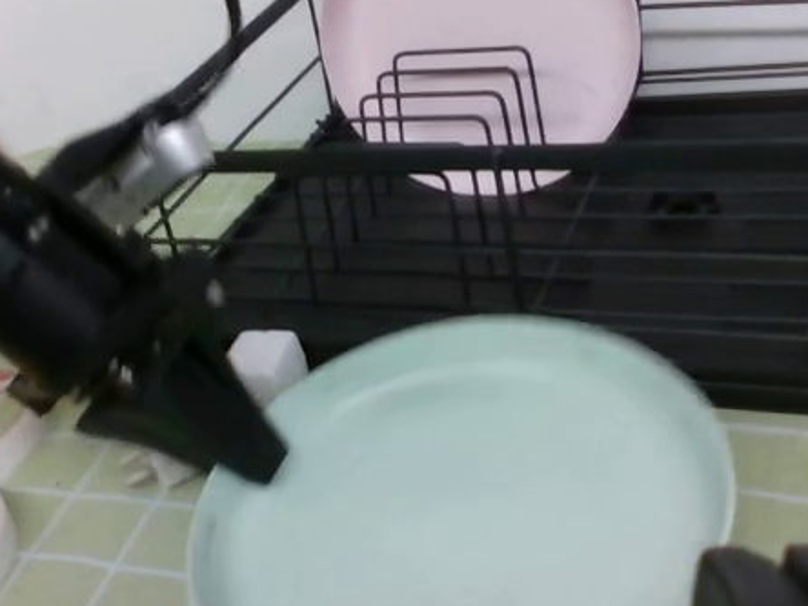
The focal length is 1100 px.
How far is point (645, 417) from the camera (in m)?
0.454
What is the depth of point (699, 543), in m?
0.400
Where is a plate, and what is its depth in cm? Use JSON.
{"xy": [475, 535], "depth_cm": 44.7}
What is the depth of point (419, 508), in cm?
46.5
